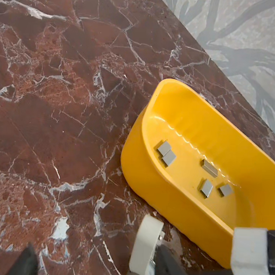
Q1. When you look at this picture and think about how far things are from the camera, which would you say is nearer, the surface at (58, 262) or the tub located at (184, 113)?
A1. The surface at (58, 262)

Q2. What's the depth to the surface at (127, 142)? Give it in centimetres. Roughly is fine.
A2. 29 cm

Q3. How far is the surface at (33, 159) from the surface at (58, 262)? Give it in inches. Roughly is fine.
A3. 4 in

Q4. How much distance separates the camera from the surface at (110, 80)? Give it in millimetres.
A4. 374 mm

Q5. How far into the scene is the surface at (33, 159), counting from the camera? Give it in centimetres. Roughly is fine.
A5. 24 cm

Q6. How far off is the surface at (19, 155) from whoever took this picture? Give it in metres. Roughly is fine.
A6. 0.23 m

